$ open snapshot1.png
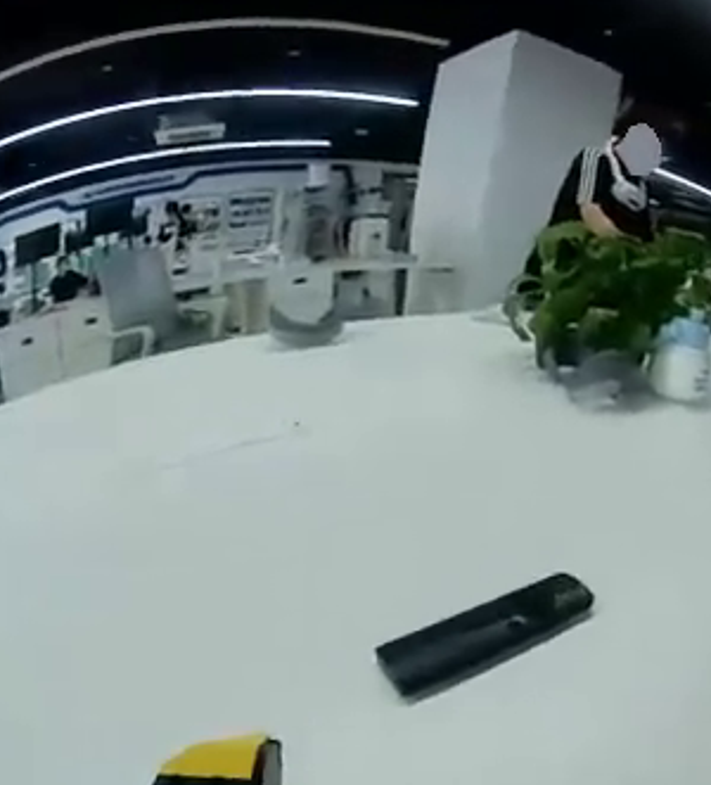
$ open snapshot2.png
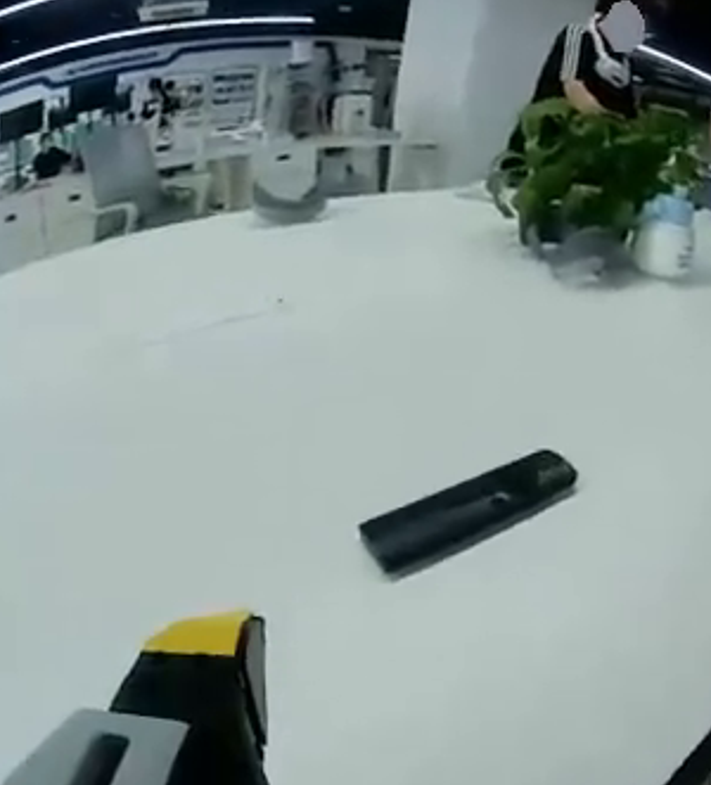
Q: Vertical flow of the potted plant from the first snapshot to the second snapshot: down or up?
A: Up
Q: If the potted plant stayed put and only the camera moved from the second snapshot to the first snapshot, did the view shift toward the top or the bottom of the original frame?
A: The top
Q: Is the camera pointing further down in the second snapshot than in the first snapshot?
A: Yes
